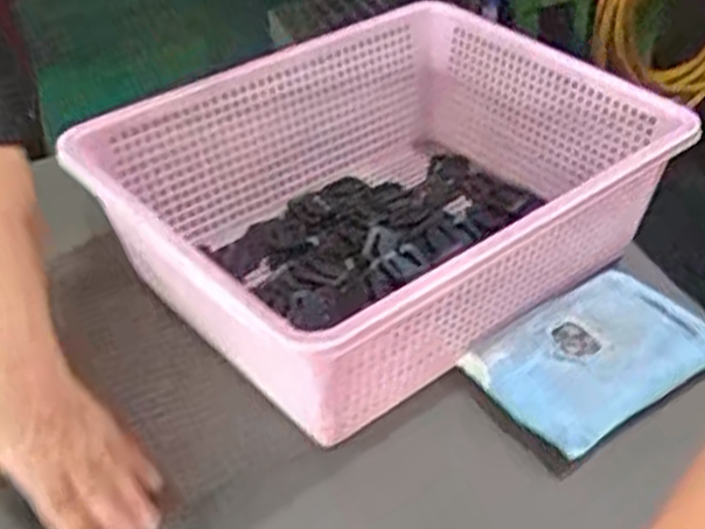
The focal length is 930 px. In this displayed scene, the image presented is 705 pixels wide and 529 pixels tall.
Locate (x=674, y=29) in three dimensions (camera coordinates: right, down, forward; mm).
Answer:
(618, -452, 1750)

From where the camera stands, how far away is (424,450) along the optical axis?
59.9 cm

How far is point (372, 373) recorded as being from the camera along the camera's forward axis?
568mm

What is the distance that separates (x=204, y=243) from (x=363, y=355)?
0.940ft

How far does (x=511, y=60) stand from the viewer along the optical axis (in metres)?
0.87

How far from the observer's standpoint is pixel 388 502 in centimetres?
56.7

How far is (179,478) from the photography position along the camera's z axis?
592mm

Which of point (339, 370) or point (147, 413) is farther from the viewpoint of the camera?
point (147, 413)

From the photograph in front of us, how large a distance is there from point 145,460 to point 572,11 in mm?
1469

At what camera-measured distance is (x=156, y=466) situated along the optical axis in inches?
23.50

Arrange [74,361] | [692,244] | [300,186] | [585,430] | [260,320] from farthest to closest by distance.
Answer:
[692,244]
[300,186]
[74,361]
[585,430]
[260,320]

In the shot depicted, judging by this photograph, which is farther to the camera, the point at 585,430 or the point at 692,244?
the point at 692,244

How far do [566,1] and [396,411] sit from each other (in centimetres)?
136.7

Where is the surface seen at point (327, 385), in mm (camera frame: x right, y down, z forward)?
(-14, 71, 542)

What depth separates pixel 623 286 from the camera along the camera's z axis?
0.68 metres

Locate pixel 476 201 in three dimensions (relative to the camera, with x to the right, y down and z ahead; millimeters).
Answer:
(111, -56, 822)

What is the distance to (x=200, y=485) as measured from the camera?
0.59 metres

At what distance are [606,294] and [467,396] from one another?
14.1cm

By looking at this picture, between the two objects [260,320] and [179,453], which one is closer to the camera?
[260,320]

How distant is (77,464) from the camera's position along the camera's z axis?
583 mm

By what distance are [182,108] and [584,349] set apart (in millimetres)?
363

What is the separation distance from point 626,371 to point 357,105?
14.76 inches

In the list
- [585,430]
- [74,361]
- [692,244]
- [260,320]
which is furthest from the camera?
[692,244]
